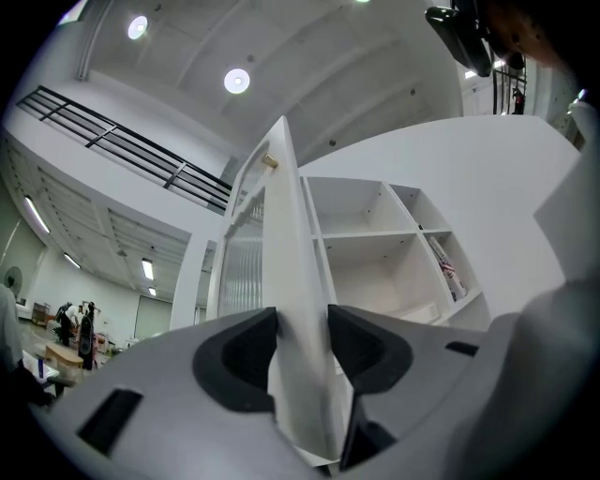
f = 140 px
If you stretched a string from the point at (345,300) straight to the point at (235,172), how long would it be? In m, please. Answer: 3.985 metres
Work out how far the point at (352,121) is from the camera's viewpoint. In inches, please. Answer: 128.6 inches
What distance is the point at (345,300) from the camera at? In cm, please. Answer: 53.9 centimetres
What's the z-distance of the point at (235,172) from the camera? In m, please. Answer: 3.366 metres
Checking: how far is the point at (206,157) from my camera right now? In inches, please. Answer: 94.8 inches
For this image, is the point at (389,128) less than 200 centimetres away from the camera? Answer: No
